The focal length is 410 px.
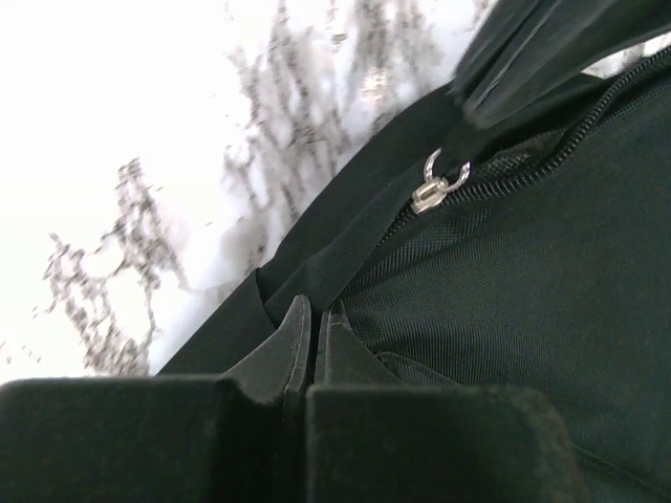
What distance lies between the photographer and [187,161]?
0.206 m

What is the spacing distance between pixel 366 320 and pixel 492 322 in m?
0.065

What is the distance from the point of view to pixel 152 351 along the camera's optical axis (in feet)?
0.729

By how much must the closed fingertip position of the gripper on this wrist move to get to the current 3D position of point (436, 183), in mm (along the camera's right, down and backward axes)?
(43, -46, -5)

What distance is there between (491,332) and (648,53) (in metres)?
0.211

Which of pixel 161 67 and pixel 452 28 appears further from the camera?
pixel 452 28

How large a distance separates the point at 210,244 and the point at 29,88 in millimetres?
105

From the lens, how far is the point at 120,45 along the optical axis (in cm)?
18.9

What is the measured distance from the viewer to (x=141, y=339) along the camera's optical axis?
8.63 inches

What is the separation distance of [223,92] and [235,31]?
0.029 metres

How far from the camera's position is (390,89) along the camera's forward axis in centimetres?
22.5

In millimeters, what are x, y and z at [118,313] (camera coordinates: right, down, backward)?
(-115, 30, -214)

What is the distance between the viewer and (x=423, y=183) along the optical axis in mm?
155

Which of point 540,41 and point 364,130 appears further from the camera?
point 364,130

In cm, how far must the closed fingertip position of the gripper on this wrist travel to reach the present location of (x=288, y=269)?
3.9

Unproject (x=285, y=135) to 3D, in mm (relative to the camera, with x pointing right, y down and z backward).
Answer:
(-28, -64, -216)

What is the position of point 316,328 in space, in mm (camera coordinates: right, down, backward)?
(-6, 21, -118)

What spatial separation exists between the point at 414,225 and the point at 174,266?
0.415 ft

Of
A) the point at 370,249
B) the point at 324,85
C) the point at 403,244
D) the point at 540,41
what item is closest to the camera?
the point at 540,41

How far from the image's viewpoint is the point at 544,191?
201mm

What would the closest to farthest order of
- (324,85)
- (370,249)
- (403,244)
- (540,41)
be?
(540,41)
(370,249)
(403,244)
(324,85)

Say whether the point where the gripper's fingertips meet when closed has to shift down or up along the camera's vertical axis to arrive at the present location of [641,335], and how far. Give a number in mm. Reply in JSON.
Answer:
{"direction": "down", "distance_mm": 26}

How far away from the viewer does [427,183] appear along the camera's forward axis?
15.5 cm

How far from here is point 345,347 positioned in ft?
0.320

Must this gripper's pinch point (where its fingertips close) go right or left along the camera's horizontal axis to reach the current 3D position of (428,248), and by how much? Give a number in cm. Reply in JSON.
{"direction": "right", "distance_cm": 4.8}

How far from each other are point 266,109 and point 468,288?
136 millimetres

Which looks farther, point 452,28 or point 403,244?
point 452,28
